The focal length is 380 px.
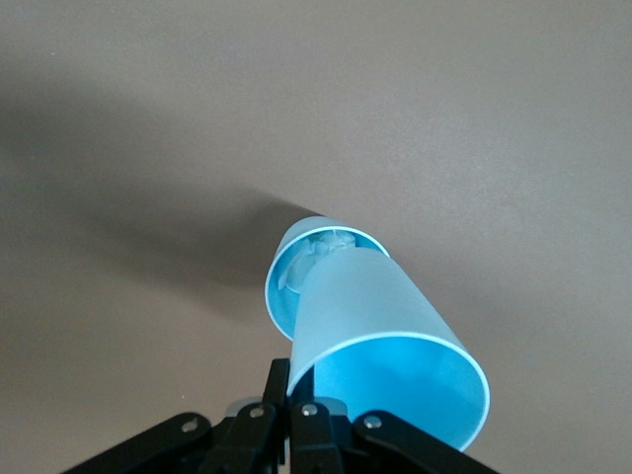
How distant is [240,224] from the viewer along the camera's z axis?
0.287 metres

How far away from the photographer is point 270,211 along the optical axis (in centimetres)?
28.7

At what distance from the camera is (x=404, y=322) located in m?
0.130

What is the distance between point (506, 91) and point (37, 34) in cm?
32.4

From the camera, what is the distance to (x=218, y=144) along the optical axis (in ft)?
0.890

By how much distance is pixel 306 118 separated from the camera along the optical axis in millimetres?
272

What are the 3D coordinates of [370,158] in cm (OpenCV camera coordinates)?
(3.9, -6.0, 28.5)

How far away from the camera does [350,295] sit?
156 mm

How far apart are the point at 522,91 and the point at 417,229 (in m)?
0.129

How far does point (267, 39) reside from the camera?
10.12 inches

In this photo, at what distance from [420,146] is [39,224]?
28.5 cm

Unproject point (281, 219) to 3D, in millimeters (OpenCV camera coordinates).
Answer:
(-28, -14, 289)

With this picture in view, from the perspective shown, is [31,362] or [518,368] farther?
[518,368]

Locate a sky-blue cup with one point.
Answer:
(390, 341)

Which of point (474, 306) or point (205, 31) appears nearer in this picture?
point (205, 31)

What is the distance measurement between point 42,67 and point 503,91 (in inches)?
12.61

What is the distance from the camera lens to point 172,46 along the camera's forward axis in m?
0.253

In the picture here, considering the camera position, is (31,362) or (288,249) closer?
(288,249)
